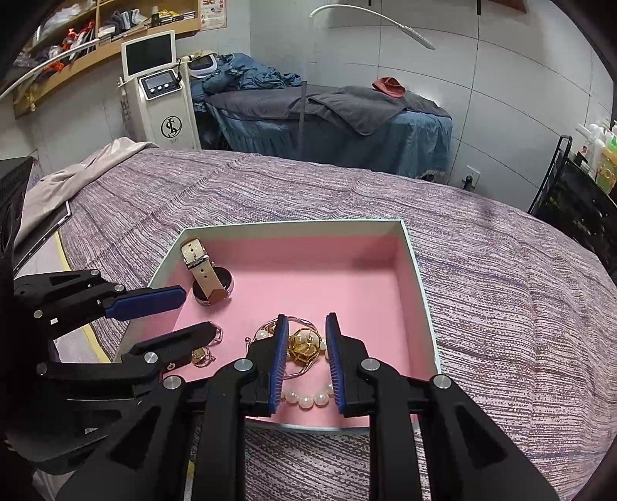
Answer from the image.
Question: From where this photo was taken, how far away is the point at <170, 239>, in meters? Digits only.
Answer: 0.252

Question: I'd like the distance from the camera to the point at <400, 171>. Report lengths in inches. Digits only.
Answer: 29.0

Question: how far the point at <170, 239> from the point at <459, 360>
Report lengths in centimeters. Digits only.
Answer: 31.7

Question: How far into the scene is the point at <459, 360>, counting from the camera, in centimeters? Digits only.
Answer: 13.7

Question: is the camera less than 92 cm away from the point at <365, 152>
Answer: Yes

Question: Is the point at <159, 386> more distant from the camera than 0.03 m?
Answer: Yes

